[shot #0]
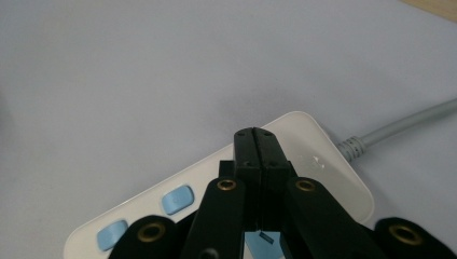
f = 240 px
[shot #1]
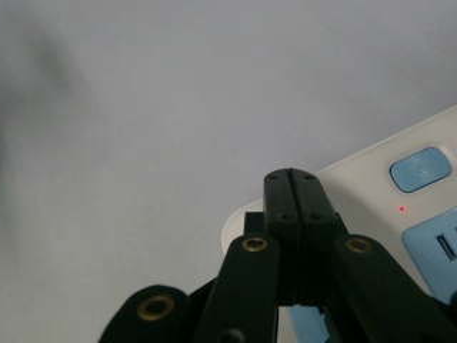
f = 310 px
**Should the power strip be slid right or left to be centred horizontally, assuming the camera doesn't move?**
Left

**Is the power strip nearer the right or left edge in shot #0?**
Right

